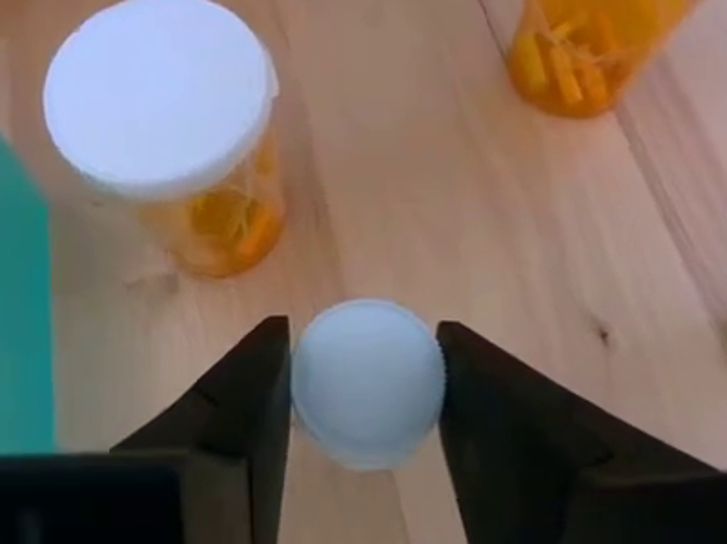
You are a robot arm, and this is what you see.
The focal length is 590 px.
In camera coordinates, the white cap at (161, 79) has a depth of 117 millimetres.
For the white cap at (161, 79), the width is 44 millimetres.
